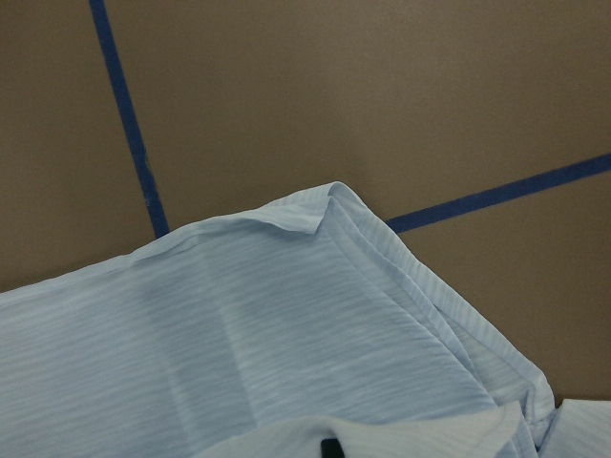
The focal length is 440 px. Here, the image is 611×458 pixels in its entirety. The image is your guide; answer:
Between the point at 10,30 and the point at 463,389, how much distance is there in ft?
1.206

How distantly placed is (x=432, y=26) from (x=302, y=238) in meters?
0.152

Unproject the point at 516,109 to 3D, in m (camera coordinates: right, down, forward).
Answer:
(0.124, -0.070, 0.262)

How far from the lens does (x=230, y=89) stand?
27.7 cm

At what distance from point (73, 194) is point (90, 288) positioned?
62mm

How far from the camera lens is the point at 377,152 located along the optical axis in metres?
0.269

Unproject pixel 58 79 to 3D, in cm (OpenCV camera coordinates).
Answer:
(-16.1, -9.6, 28.7)

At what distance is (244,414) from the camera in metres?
0.265

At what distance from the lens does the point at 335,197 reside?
267 millimetres

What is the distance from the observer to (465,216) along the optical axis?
0.262m

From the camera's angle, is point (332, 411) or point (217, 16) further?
point (217, 16)

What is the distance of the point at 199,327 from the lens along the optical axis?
26.9 centimetres

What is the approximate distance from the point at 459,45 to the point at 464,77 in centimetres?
2.0

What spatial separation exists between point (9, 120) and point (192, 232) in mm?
146

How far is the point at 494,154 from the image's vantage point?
0.857ft

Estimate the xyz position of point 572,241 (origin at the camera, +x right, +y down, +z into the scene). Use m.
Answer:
(0.155, 0.008, 0.257)

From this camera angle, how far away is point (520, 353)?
0.839ft

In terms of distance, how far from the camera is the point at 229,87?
277mm

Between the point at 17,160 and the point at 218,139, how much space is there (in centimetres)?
13.3

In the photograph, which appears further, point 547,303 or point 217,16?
point 217,16
